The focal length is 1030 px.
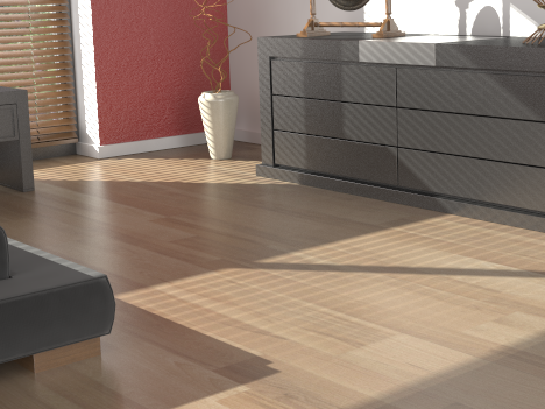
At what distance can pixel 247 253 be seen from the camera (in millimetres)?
3254

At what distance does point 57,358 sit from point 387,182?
6.14 feet

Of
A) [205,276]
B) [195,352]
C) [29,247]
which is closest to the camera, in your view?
[195,352]

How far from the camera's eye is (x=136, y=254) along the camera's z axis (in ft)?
10.8

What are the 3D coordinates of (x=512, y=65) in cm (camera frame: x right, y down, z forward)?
(80, -46, 336)

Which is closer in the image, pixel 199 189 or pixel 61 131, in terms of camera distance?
pixel 199 189

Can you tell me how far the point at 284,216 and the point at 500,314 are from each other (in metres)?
1.32

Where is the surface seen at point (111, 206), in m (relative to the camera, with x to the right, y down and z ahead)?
(-0.61, 0.01, 4.04)

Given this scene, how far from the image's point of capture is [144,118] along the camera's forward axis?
533 cm

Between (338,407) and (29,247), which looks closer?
(338,407)

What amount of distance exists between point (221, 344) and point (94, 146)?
2910 mm

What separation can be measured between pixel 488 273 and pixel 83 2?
2922 mm

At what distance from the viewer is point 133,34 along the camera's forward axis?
5213 mm

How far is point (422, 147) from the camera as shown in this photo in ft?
12.3

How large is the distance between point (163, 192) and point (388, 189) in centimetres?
95

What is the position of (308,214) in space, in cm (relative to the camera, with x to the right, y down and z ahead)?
(13, 4, 375)

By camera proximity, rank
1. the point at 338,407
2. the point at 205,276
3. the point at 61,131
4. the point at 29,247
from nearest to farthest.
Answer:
the point at 338,407 → the point at 29,247 → the point at 205,276 → the point at 61,131

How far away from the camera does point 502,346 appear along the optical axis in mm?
2332

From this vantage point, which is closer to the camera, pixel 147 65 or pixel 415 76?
pixel 415 76

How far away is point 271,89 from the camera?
14.5ft

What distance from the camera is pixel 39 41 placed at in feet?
17.0

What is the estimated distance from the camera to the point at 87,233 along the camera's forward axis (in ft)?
11.8

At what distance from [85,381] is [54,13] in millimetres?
3245
